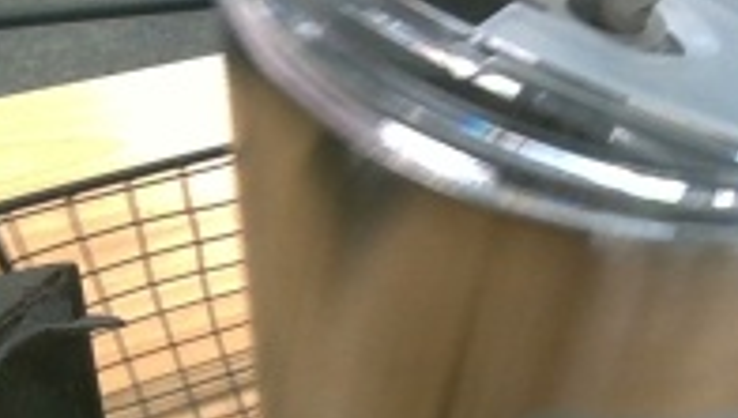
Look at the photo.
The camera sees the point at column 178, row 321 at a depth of 25.7 centimetres.
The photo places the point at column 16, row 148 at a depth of 31.3 centimetres.
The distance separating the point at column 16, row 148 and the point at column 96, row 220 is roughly 5.0 centimetres.
